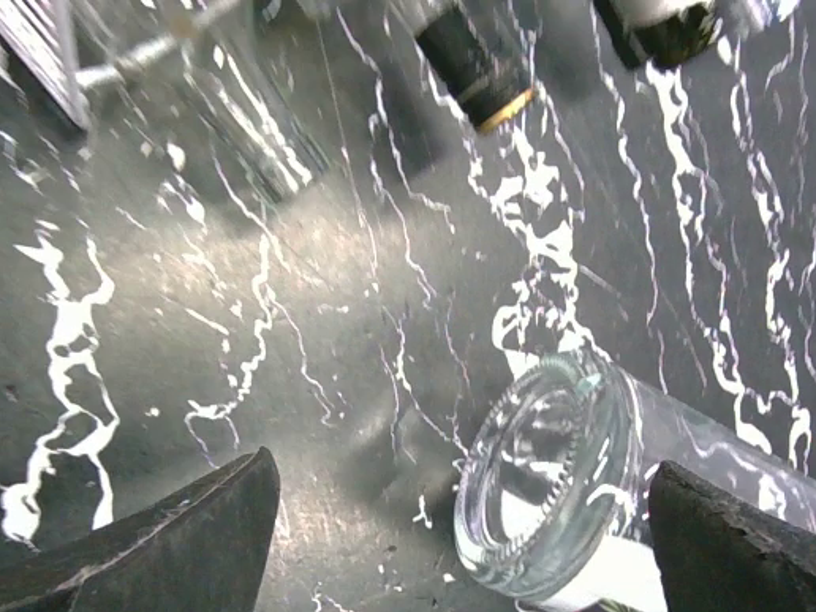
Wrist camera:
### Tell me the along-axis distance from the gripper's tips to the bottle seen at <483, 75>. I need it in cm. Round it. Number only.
18

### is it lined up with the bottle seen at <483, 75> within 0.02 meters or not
yep

